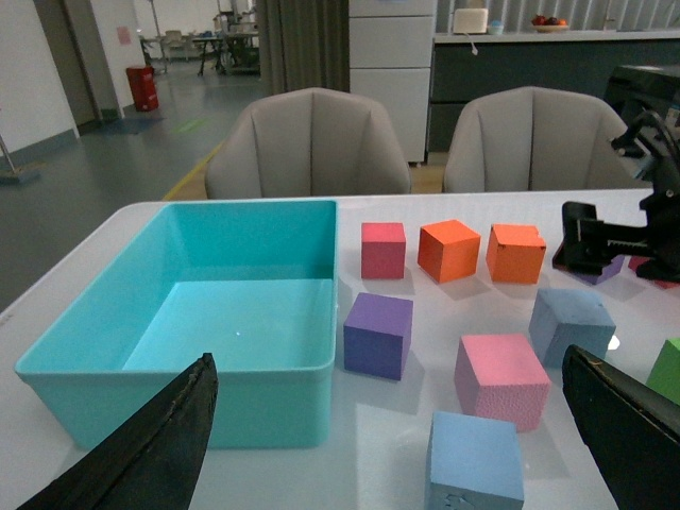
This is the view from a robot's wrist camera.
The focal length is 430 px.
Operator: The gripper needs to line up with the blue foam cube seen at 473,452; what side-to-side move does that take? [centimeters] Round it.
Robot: Right by 8 cm
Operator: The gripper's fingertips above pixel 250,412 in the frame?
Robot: Yes
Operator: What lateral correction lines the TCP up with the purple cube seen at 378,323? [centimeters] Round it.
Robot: Right by 3 cm
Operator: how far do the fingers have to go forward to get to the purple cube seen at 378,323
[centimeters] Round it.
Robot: ~24 cm
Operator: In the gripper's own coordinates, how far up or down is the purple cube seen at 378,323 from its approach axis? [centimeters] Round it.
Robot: Down by 18 cm
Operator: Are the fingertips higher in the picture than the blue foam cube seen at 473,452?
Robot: Yes
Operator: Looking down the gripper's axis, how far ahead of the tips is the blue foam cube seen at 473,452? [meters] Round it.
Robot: ~0.11 m
